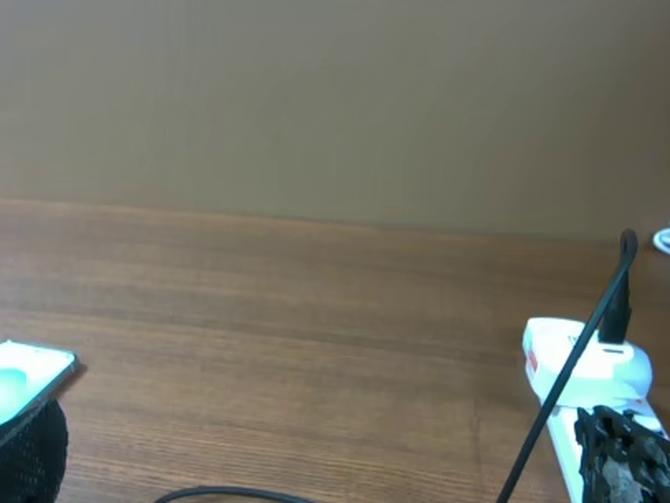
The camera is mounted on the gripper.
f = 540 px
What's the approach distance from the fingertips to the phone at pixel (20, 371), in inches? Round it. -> 9
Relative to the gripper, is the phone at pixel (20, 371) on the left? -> yep
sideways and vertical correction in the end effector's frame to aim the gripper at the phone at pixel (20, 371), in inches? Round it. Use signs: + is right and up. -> (-8, -7)
